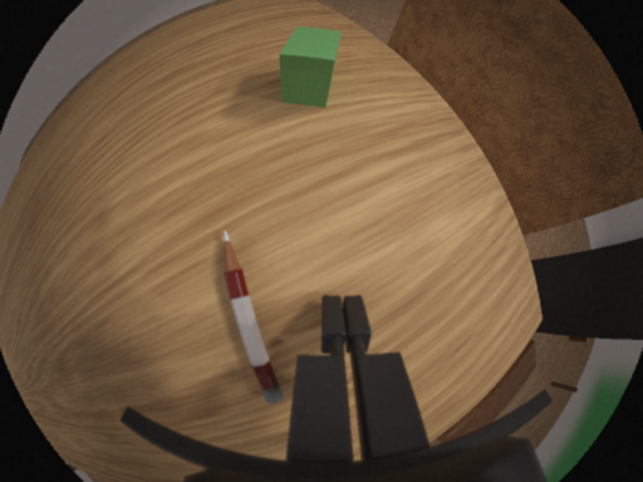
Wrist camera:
<question>Give me the depth of the block at pixel (308,65). In centimetres, please. Leave out the unit.</question>
<answer>8.7</answer>
<question>Give me the depth of point (448,131). In centimetres, please. Leave out the unit.</question>
<answer>13.0</answer>
<question>Give me the depth of the pencil at pixel (249,325). In centimetres, please. Leave out the unit.</question>
<answer>8.5</answer>
<question>Give me the depth of point (430,55). In centimetres, please. Leave out the unit.</question>
<answer>31.7</answer>
<question>Give me the depth of point (330,276). In centimetres, please. Leave out the unit.</question>
<answer>10.2</answer>
